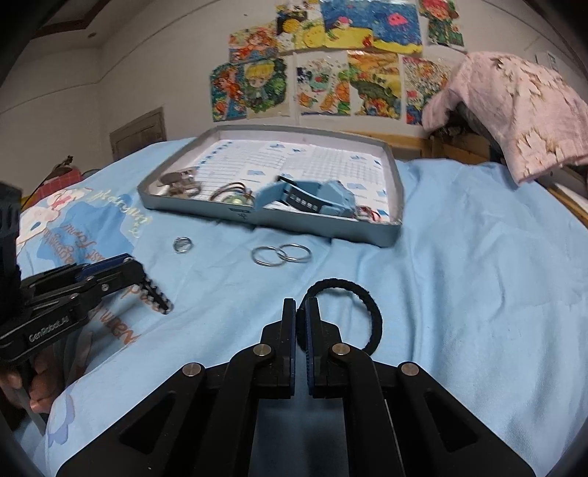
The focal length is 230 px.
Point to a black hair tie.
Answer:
[369, 306]

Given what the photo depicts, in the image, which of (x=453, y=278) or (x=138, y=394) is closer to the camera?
(x=138, y=394)

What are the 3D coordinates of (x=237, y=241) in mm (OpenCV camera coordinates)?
(-55, -5, 209)

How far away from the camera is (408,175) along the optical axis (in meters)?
0.33

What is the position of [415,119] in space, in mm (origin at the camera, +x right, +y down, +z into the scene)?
(579, -621, 854)

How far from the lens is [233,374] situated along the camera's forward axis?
62 millimetres

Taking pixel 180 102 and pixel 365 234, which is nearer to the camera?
pixel 365 234

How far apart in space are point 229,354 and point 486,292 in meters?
0.15

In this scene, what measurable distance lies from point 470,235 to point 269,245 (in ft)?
0.61

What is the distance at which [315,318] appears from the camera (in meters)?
0.10

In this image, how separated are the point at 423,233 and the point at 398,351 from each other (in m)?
0.13

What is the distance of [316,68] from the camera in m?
0.86

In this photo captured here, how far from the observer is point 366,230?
0.20 m

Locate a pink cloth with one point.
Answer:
(515, 110)

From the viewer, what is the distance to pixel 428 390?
5.1 centimetres

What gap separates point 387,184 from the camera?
295 mm

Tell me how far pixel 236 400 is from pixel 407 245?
0.17 m

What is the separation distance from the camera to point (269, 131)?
15.71 inches

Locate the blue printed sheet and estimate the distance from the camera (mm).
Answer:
(478,275), 115 mm

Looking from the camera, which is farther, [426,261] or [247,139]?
[247,139]

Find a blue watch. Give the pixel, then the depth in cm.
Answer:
(309, 196), 20.1 cm
